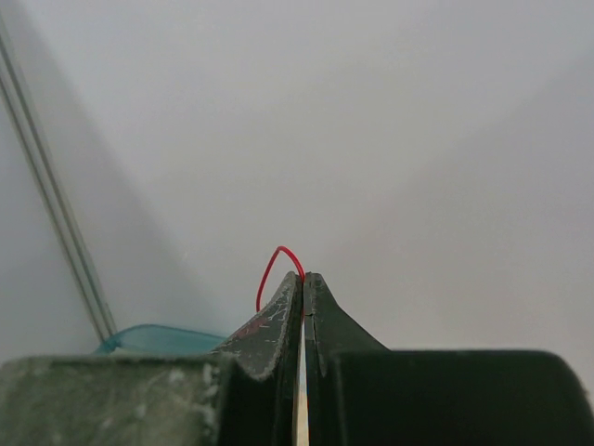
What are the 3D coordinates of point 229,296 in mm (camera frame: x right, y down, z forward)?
(-128, 141, 776)

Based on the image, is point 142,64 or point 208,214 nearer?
point 142,64

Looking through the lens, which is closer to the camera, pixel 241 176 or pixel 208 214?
pixel 241 176

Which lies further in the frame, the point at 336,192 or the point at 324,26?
the point at 336,192

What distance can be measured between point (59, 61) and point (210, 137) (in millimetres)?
290

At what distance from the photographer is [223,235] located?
0.71m

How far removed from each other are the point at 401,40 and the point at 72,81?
54.2 cm

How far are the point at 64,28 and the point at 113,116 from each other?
0.481 feet

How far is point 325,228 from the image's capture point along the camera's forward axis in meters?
0.63

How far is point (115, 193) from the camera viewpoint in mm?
767

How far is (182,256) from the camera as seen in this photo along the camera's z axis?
77.5 cm

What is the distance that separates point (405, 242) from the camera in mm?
592

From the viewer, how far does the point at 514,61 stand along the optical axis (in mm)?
447

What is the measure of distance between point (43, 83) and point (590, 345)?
971 millimetres

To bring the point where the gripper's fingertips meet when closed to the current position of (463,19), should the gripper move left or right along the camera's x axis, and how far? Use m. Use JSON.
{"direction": "right", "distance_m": 0.187}

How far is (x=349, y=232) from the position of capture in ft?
2.03

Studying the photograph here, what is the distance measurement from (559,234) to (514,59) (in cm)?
23.2

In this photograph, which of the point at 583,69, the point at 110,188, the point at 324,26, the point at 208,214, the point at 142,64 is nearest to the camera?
the point at 583,69

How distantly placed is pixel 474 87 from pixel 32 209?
31.18 inches

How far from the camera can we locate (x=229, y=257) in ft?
2.41

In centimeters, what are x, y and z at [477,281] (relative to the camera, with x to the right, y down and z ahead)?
(26.5, 8.5, 57.4)

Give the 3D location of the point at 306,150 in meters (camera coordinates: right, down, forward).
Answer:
(0.015, -0.105, 0.590)

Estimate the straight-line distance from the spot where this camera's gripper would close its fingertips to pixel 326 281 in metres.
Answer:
0.53

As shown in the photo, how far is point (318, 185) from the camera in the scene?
60.6cm

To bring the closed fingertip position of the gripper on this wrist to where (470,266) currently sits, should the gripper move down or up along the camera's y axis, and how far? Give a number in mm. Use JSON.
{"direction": "down", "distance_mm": 41}

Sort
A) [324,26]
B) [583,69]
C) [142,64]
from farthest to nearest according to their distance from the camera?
[142,64] > [324,26] > [583,69]

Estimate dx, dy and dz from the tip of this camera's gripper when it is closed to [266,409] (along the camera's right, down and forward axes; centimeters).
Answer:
(-0.7, 0.1, -10.0)
